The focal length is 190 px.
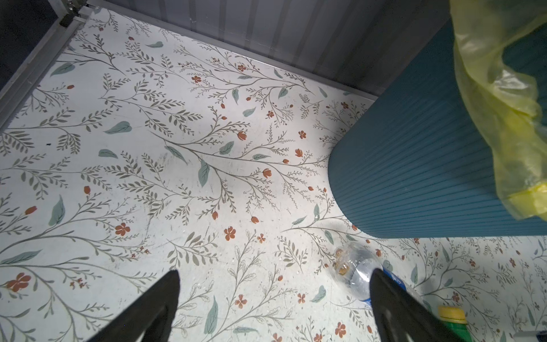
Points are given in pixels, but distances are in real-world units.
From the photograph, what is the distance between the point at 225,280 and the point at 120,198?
16.5 centimetres

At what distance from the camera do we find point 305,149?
35.8cm

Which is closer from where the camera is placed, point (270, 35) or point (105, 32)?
point (105, 32)

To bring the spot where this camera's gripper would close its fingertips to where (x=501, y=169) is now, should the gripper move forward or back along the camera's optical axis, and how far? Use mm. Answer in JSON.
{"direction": "forward", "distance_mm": 36}

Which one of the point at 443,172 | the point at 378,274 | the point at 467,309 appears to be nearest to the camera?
the point at 378,274

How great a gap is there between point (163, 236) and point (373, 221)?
29.2 centimetres

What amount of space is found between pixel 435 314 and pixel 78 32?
71.9 cm

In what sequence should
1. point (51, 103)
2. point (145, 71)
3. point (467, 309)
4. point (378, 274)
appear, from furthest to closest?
point (467, 309), point (145, 71), point (51, 103), point (378, 274)

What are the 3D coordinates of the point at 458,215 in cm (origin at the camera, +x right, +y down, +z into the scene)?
(18.2, 4.0, 18.9)

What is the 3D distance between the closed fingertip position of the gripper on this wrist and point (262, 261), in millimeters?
185

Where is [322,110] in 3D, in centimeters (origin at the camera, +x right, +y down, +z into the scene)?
(10.3, -12.0, 40.7)

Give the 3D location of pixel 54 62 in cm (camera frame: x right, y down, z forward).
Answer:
(-31.7, -14.7, 27.7)

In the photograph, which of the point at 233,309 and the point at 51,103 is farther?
the point at 51,103

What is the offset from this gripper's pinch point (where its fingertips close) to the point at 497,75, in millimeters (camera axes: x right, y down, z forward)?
(133, -104, 19)

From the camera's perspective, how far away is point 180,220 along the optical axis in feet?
0.83

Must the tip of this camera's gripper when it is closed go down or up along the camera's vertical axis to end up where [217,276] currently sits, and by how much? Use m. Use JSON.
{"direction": "down", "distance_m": 0.074}

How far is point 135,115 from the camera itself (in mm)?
285

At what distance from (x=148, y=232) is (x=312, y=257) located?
0.743ft

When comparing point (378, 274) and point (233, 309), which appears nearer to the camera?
point (378, 274)

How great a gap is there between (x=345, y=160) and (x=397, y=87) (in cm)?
11.6

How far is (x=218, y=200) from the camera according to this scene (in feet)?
0.91

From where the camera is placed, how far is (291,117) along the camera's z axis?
0.38 meters

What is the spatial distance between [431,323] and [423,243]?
387mm

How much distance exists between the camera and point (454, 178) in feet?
0.56

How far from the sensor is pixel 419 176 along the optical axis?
0.20 m

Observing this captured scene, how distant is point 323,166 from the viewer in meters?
0.36

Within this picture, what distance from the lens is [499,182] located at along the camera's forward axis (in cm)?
13.2
